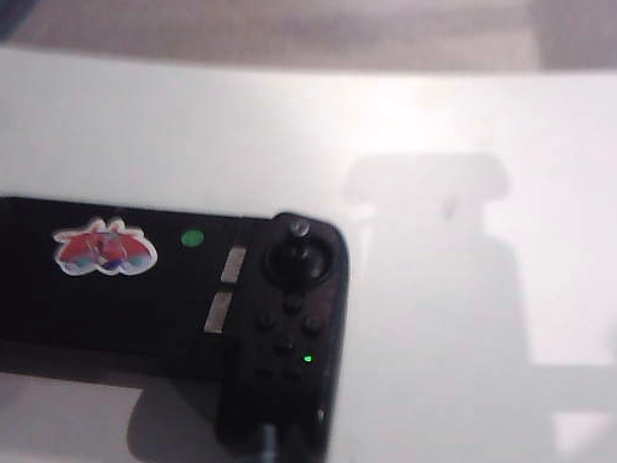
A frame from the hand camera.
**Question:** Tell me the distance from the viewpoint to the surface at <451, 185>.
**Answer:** Depth: 29.8 cm.

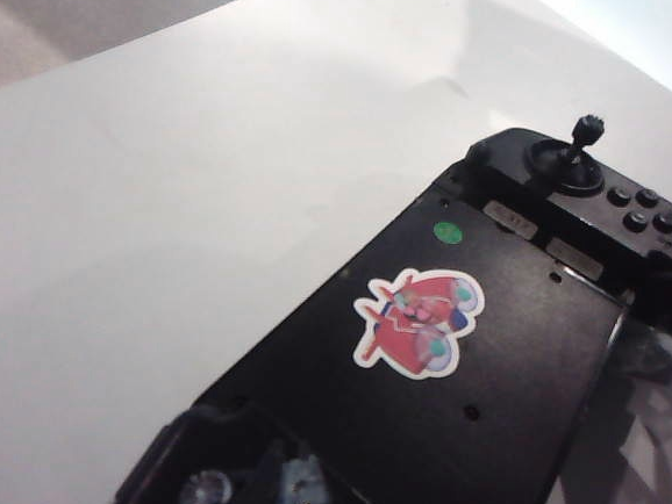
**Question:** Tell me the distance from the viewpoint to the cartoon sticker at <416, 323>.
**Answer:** Depth: 15.4 cm.

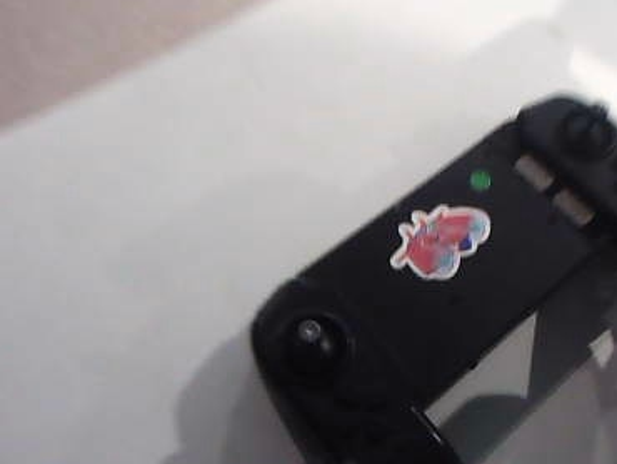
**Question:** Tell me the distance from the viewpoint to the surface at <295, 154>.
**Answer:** Depth: 38.6 cm.

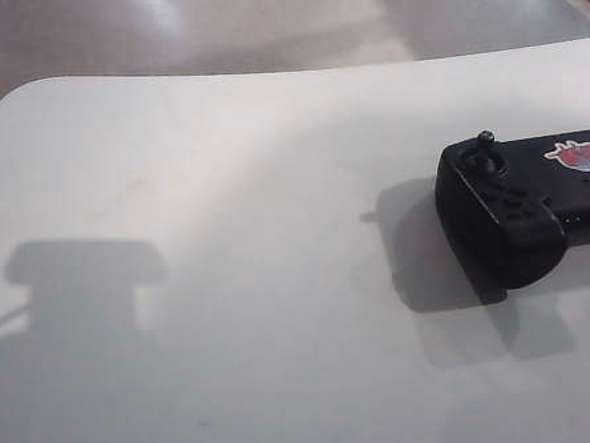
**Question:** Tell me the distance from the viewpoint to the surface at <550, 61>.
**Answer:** Depth: 54.3 cm.

